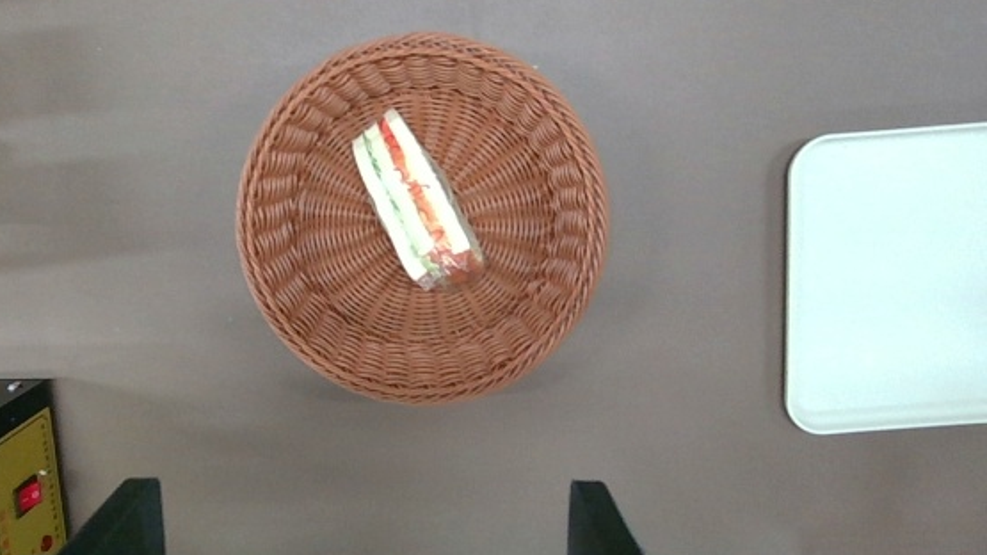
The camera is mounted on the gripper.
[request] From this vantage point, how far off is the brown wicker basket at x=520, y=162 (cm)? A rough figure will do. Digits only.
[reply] 58
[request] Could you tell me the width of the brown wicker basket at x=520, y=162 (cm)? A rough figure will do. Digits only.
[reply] 29
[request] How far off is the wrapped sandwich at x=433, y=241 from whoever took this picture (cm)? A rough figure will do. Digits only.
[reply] 48
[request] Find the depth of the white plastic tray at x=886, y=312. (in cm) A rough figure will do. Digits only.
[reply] 60
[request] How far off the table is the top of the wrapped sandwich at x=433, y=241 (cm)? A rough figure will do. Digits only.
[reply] 13
